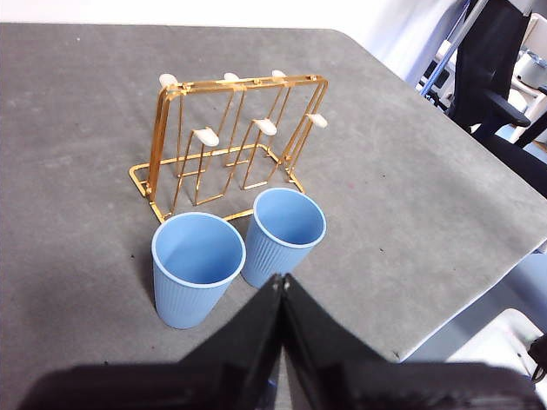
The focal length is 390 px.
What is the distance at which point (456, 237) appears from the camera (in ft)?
2.175

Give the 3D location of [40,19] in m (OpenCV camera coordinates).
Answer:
(-0.409, -0.326, 0.703)

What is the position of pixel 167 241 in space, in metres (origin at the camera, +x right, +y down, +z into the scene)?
(-0.101, 0.035, 0.377)

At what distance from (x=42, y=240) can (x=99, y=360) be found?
0.152 meters

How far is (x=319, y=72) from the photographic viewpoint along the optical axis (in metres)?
0.926

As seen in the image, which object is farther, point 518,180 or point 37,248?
point 518,180

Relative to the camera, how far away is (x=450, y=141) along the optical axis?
89.8cm

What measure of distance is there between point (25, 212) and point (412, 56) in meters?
1.514

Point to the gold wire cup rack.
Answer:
[230,138]

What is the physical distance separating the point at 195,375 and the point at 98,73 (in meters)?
0.706

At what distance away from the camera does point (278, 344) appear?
0.116 meters

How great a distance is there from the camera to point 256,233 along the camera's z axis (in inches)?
16.23

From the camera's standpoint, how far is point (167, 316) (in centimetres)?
39.3

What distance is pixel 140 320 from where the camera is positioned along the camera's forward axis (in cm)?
40.7

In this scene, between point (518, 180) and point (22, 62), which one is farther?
point (518, 180)

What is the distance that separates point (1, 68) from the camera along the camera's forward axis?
1.951 feet

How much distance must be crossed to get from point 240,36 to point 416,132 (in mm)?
456

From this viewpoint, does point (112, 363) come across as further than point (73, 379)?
Yes
